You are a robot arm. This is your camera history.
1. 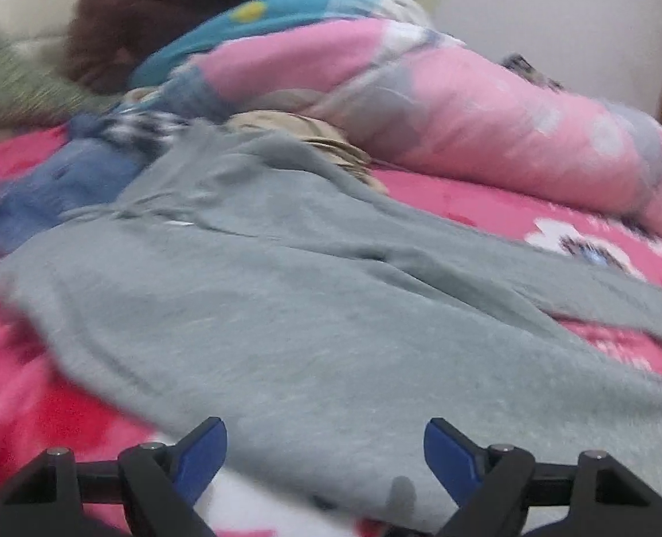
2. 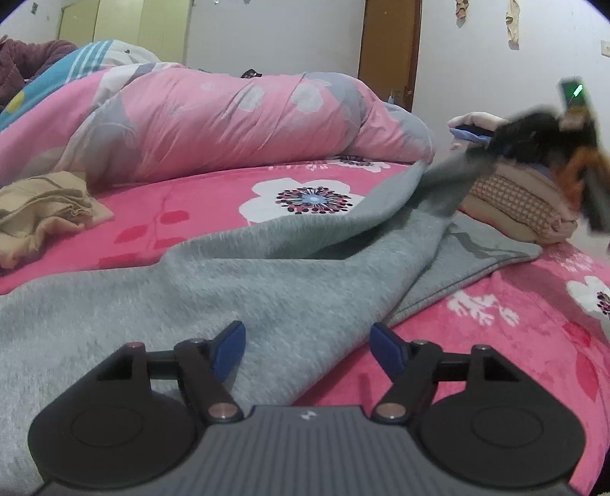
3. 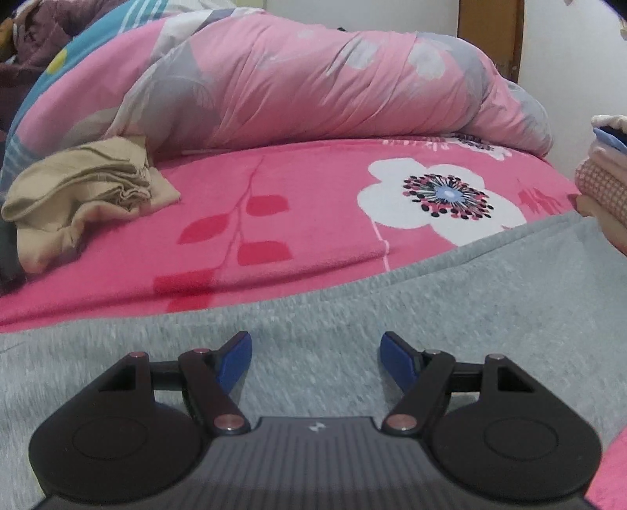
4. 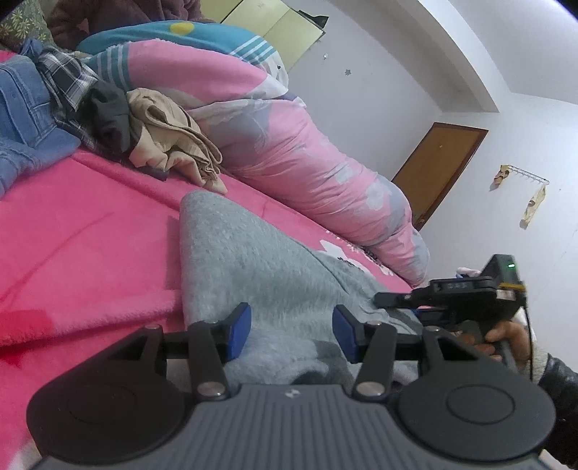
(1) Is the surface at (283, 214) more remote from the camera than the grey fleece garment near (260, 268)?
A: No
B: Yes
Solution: B: Yes
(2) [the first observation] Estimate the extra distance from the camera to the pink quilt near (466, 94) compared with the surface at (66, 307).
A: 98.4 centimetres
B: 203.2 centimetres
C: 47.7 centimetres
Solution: C: 47.7 centimetres
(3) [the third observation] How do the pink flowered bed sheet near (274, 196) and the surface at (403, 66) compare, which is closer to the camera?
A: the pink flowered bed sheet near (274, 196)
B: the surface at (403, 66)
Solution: A: the pink flowered bed sheet near (274, 196)
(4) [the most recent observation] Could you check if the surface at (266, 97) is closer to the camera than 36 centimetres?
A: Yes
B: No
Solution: B: No
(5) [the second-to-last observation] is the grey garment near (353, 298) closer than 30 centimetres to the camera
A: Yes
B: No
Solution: A: Yes
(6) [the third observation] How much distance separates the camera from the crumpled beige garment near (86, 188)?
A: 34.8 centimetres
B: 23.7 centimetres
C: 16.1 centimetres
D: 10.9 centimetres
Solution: B: 23.7 centimetres
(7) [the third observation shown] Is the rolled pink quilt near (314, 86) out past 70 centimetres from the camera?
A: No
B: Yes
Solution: A: No
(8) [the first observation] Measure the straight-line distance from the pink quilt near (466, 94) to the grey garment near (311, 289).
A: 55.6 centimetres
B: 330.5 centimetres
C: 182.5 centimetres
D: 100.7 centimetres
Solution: A: 55.6 centimetres
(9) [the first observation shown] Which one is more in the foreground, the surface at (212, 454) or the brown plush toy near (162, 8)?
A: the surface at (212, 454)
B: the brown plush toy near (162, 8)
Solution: A: the surface at (212, 454)
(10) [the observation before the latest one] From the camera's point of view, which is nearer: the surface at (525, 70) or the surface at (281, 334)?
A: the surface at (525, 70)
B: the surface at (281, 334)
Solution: B: the surface at (281, 334)
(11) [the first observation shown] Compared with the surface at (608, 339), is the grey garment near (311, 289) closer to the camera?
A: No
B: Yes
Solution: B: Yes
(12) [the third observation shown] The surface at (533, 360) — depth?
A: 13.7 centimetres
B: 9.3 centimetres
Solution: A: 13.7 centimetres
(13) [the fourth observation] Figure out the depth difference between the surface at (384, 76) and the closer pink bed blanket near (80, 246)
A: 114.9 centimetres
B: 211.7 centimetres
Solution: B: 211.7 centimetres
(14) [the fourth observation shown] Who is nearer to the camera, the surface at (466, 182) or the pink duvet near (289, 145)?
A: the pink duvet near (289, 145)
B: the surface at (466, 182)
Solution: A: the pink duvet near (289, 145)
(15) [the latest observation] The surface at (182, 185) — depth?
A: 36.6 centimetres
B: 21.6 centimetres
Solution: A: 36.6 centimetres
